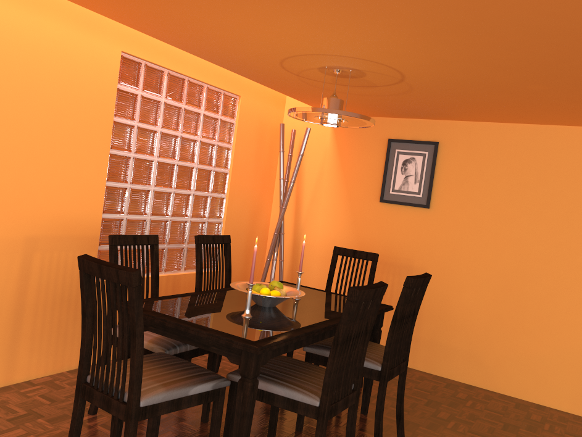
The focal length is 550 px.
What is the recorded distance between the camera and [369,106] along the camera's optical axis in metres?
3.57

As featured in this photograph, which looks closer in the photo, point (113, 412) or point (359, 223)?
point (113, 412)

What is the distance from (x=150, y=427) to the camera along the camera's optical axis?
2.13 meters

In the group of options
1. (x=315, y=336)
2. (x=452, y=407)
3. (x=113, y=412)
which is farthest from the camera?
(x=452, y=407)

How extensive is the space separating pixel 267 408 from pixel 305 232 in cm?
173

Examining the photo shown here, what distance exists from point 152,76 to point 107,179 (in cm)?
66

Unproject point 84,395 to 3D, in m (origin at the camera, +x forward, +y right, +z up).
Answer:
(1.79, -0.67, -0.58)

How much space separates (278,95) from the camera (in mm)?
4253

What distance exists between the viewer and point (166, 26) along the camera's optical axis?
2329 mm

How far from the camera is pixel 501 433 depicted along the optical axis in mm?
2816

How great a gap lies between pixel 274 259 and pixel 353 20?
2.33m

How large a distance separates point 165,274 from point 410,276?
1723 millimetres

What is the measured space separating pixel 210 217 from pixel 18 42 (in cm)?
168

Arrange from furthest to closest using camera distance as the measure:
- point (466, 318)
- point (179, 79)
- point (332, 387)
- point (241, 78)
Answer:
point (241, 78) > point (466, 318) > point (179, 79) > point (332, 387)

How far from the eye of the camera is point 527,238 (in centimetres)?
342

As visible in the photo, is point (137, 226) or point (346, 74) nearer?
point (346, 74)

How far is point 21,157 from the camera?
99.0 inches

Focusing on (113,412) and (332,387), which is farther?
(332,387)

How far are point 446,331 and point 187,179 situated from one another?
1981mm

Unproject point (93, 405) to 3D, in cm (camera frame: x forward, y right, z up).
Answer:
(241, -87, -82)

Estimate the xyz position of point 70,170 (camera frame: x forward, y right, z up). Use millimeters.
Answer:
(2745, -1105, 239)

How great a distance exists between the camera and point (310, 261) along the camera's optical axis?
13.8ft

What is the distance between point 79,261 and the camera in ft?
5.73
